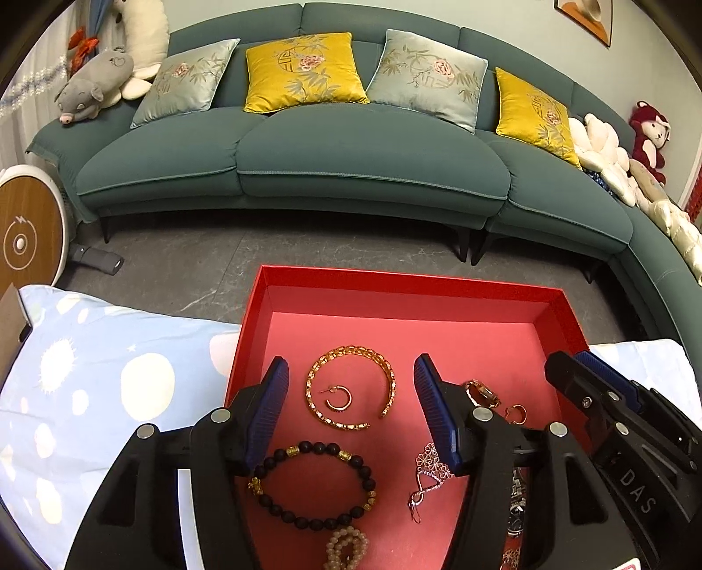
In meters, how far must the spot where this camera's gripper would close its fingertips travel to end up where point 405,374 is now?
0.065

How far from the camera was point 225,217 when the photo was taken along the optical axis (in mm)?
925

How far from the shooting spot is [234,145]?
1.810 ft

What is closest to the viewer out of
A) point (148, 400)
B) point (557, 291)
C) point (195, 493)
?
point (195, 493)

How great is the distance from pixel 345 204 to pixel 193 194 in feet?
1.351

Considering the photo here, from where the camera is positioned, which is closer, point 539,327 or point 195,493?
point 195,493

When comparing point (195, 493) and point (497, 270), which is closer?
point (195, 493)

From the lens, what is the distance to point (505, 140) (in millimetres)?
723

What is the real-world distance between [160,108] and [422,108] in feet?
3.243

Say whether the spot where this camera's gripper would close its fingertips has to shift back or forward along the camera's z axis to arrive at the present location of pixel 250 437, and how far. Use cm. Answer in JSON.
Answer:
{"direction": "back", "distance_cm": 6.1}

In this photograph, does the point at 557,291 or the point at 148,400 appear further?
the point at 557,291

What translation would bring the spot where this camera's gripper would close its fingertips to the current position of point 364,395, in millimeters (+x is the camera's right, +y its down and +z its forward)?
(8, 30, 36)

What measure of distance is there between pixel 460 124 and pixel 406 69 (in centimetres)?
28.1

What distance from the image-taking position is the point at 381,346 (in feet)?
0.627

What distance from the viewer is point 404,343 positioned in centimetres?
19.5

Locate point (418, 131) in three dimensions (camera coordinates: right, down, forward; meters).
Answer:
(0.177, -0.438, 0.623)

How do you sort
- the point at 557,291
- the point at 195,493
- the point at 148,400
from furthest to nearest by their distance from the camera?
the point at 557,291, the point at 148,400, the point at 195,493

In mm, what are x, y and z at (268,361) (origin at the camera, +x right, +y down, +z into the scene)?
(-56, 45, 173)

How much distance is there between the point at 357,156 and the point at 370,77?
1.788 ft

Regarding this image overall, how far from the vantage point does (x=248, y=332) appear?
0.141 meters

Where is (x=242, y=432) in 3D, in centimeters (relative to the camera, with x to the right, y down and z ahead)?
(-3.3, 4.2, 7.0)

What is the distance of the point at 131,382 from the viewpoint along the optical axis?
0.146 metres

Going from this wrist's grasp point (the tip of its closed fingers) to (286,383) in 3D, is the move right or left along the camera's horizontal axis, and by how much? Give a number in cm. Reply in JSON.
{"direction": "left", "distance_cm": 2.9}

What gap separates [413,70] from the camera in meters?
0.697

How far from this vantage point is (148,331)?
17.5 centimetres

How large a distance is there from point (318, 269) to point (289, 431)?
102 mm

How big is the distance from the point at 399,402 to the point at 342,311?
0.248 ft
